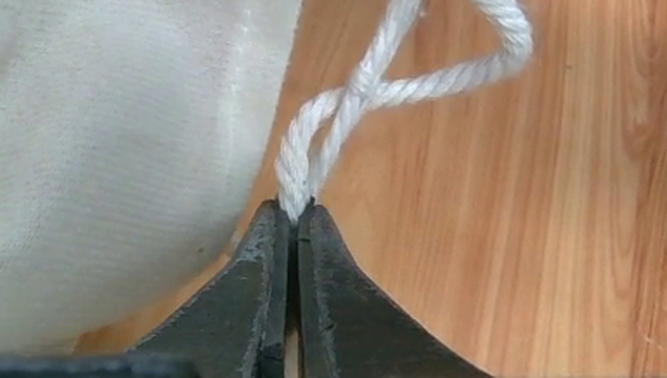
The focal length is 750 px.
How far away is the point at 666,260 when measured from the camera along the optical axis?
10.51 inches

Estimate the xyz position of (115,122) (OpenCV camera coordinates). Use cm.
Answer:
(-3.5, -1.1, 11.8)

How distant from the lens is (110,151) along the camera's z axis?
11.8 centimetres

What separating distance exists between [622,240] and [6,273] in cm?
21.8

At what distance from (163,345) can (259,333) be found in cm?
1.1

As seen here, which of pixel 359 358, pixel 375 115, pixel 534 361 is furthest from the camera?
pixel 375 115

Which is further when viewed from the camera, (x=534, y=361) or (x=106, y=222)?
(x=534, y=361)

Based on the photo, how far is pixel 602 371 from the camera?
9.67 inches

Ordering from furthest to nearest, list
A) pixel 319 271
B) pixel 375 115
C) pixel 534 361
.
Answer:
pixel 375 115 > pixel 534 361 > pixel 319 271

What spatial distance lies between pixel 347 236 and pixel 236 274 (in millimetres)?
141

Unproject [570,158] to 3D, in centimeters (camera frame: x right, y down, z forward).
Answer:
(8.6, -1.1, 27.5)

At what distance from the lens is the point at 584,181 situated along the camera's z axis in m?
0.272

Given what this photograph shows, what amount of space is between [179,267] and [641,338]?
0.178m

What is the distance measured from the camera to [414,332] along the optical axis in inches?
3.47

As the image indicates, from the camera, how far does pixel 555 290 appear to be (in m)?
0.253

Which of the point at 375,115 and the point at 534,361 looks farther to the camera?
the point at 375,115

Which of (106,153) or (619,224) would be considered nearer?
(106,153)

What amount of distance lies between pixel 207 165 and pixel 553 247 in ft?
0.533

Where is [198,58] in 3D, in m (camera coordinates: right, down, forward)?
(-0.023, -0.023, 0.127)

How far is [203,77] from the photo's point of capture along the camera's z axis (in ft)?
0.421

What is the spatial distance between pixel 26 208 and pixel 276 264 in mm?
37

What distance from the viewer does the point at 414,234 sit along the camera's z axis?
251 mm

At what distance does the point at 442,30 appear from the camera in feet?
0.938
